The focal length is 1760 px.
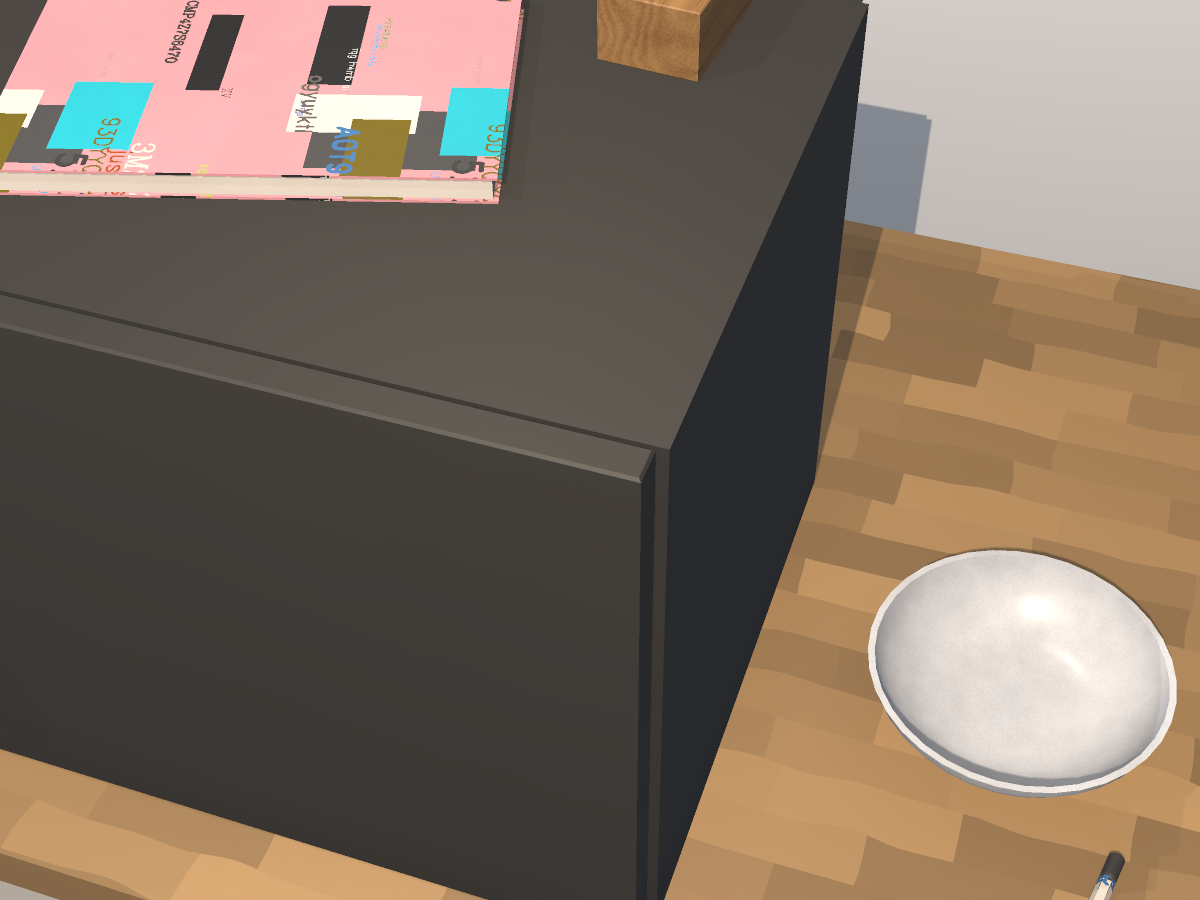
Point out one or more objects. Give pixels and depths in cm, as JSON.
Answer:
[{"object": "bowl", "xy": [1021, 673], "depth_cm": 80.1}]

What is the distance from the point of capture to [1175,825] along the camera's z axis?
2.455 ft

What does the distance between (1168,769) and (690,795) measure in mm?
215

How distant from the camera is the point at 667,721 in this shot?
631 mm

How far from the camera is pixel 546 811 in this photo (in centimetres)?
65.9

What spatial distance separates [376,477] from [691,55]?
0.693ft

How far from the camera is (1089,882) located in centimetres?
72.9

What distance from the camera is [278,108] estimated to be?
632 mm

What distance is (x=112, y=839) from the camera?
2.453 ft

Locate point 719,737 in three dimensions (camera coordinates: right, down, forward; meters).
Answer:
(0.053, 0.127, 0.772)

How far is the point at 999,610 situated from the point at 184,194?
1.385ft

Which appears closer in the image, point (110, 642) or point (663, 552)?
point (663, 552)

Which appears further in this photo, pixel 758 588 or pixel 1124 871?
pixel 758 588

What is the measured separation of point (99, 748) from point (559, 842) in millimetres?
212

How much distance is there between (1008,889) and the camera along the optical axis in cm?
72.7

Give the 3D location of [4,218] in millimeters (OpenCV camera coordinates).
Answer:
(-205, -80, 605)

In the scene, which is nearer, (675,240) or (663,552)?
(663,552)

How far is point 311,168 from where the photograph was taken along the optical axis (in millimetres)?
606
